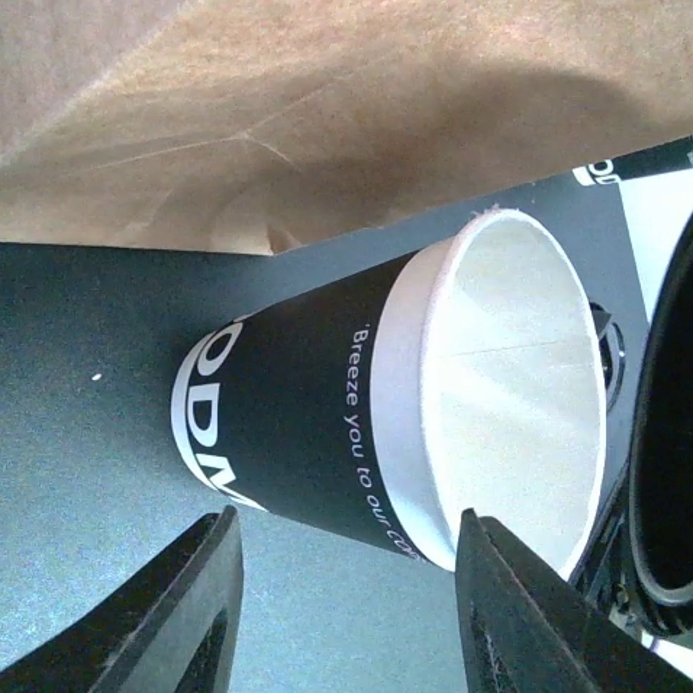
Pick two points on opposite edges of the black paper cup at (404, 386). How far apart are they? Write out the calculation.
Actual size ~ 12.4 cm
Endpoints: (179, 375), (603, 396)
Size in the image = sqrt((603 - 179)**2 + (396 - 375)**2) = 425 px
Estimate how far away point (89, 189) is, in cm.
14.4
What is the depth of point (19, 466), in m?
0.149
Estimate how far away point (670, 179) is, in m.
0.601
